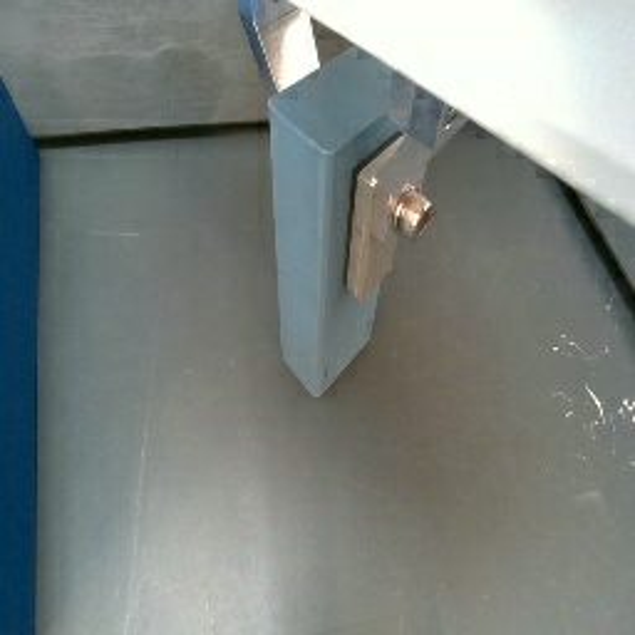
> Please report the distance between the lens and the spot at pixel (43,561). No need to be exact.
About 15 cm from the camera.
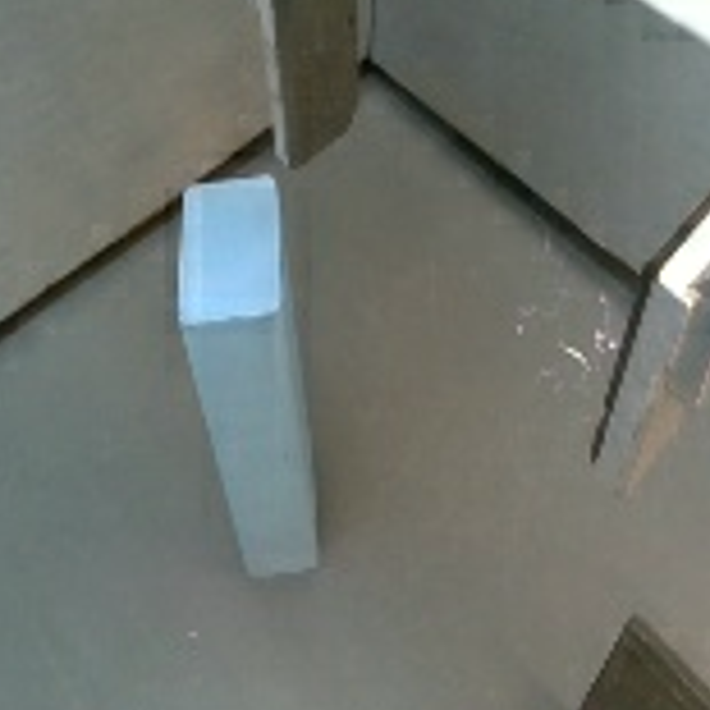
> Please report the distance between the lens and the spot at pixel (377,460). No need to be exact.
About 28 cm from the camera.
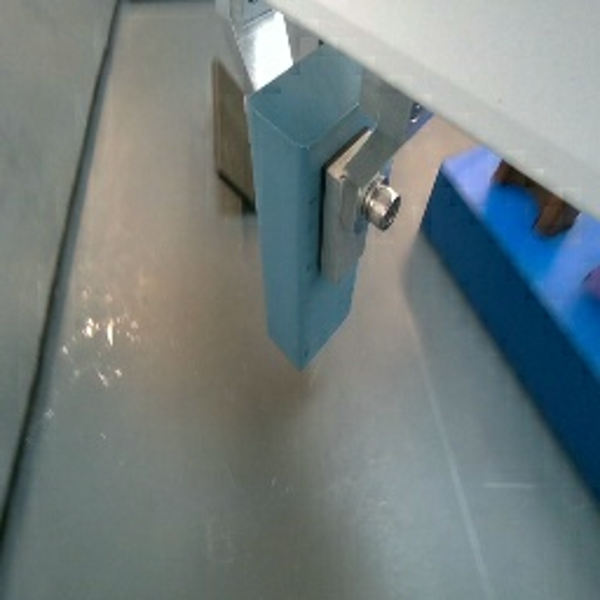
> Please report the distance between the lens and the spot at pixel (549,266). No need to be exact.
About 22 cm from the camera.
